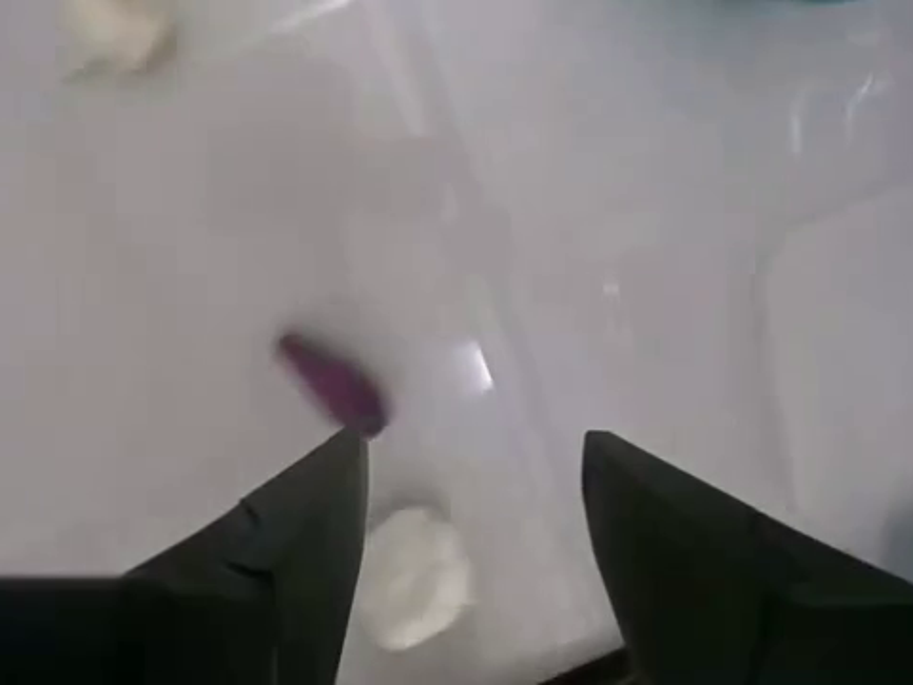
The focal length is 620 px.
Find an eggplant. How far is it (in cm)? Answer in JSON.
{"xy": [333, 381], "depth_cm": 25.3}
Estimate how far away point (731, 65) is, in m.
0.250
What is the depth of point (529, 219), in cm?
26.0
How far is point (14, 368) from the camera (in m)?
0.245
